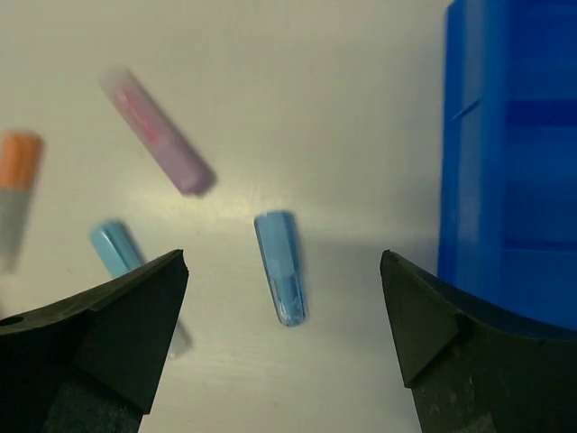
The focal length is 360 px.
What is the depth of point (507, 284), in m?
0.248
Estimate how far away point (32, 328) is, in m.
0.067
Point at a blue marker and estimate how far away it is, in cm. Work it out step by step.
Position in the image: (275, 225)
Opposite edges: (272, 211), (296, 325)
Span in pixels = sqrt((296 - 272)**2 + (325 - 211)**2) = 116 px
Physical span ~ 8.7 cm
Depth = focal length * physical span / span in pixels = 360 * 8.7 / 116 = 27.0 cm
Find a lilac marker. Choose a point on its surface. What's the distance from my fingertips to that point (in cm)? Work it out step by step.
Where the fingertips would meet: pixel (282, 259), depth ~ 14.9 cm
Lilac marker: pixel (181, 162), depth ~ 27.0 cm
Ahead = object depth - fingertip depth = 27.0 - 14.9 = 12.1 cm
Right of the fingertips ~ -8.2 cm
Down from the fingertips ~ -5.8 cm
Distance = sqrt(ahead**2 + right**2 + down**2) = sqrt(12.1**2 + (-8.2)**2 + (-5.8)**2) = 15.7 cm
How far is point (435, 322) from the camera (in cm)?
9.3
